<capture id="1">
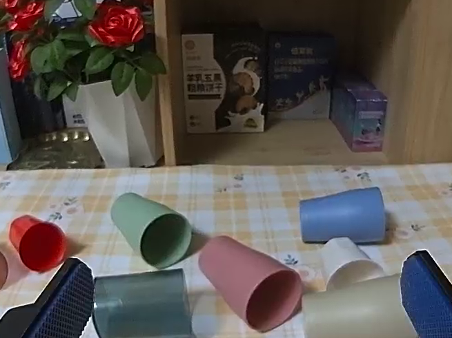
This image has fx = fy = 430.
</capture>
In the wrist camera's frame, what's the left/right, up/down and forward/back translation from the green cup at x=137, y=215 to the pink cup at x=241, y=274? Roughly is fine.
Right by 12 centimetres, then down by 4 centimetres, then back by 9 centimetres
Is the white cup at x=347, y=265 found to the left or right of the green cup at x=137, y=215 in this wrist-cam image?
Right
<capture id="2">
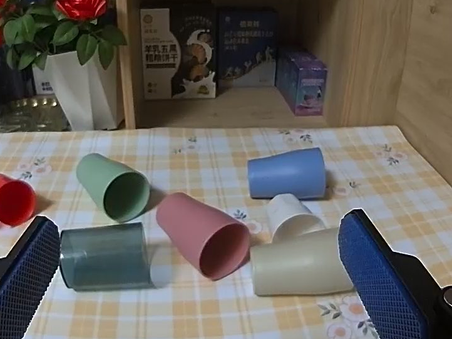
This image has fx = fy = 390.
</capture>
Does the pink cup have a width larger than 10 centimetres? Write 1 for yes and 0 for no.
0
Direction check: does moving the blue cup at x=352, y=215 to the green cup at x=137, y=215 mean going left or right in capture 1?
Left
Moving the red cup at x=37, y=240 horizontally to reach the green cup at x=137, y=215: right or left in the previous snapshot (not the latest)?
Right
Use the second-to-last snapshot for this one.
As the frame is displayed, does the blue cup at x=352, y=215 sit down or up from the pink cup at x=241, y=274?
Up
